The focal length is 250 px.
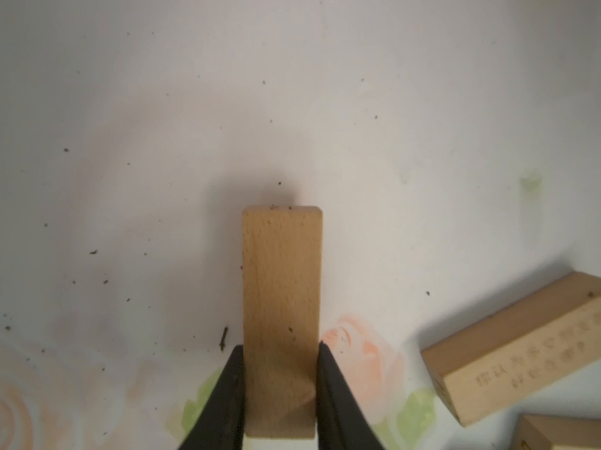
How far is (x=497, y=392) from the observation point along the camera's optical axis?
107 mm

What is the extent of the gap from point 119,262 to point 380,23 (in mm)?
133

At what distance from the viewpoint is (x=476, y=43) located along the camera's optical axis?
0.331 feet

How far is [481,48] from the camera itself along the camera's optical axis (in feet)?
0.33

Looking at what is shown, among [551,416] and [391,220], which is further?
[551,416]

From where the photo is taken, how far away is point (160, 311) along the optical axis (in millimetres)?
101

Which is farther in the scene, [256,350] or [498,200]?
[498,200]

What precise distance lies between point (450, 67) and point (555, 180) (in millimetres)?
64

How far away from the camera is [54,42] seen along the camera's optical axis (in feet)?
0.27

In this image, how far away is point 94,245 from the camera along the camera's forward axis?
94 millimetres

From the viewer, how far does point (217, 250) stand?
0.328 ft

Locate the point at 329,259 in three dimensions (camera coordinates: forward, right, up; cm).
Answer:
(10.6, 1.1, -1.3)

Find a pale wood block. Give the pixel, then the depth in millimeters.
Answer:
[282, 280], 83 millimeters

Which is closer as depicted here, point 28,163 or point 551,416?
point 28,163

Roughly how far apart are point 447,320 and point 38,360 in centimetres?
17.3

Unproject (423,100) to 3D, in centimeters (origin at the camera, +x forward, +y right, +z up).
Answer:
(10.1, 4.8, 4.6)

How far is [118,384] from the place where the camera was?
4.07 inches
